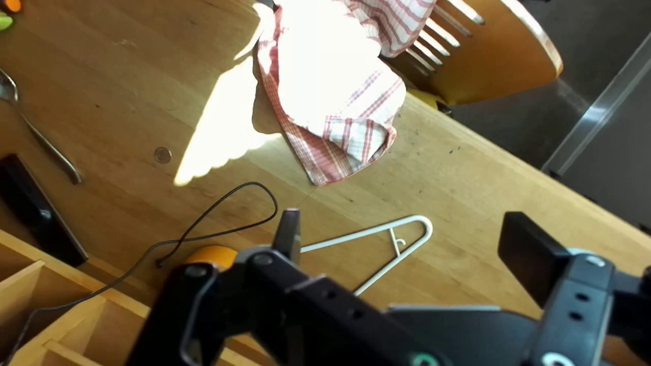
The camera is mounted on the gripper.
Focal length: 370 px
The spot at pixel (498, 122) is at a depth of 1207 millimeters.
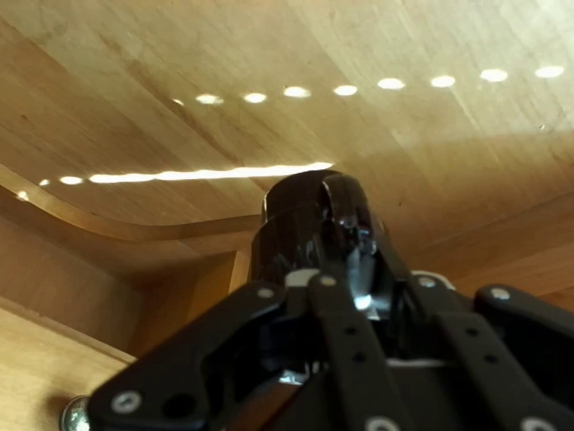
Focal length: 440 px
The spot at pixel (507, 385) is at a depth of 80 millimeters.
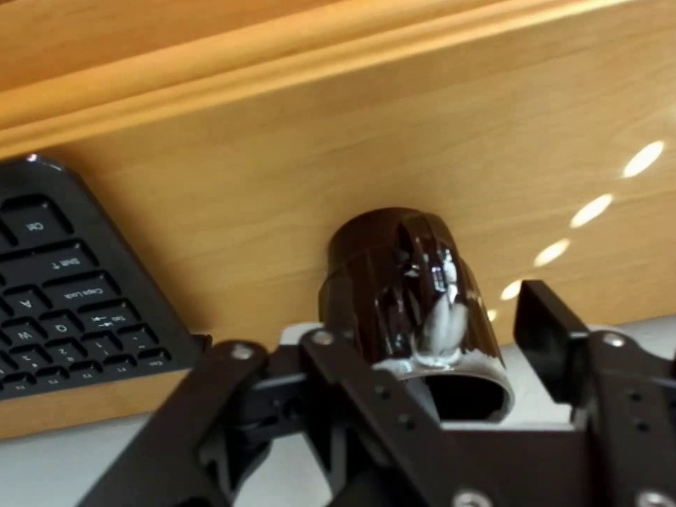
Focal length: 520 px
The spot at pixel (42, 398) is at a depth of 336 millimeters.
